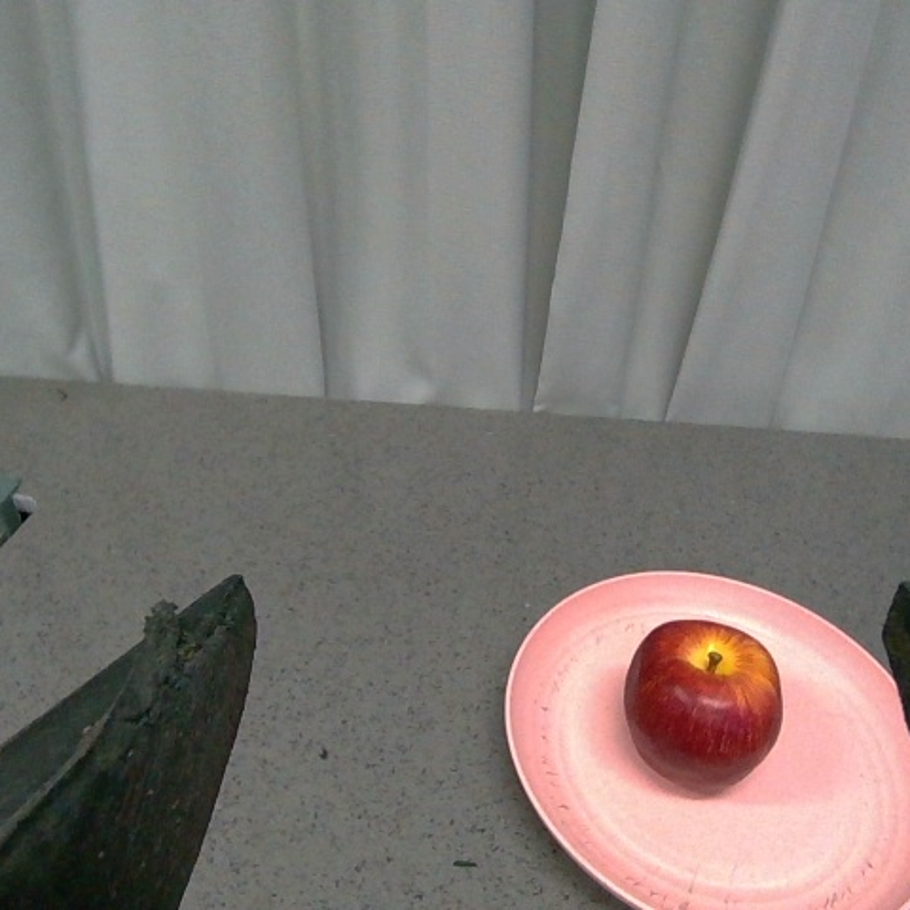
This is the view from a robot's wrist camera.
1. Want the apple closer to the image centre? Push it from which side, right or left?
right
2. Relative to the apple, is steering to the left a move away from or toward it?
away from
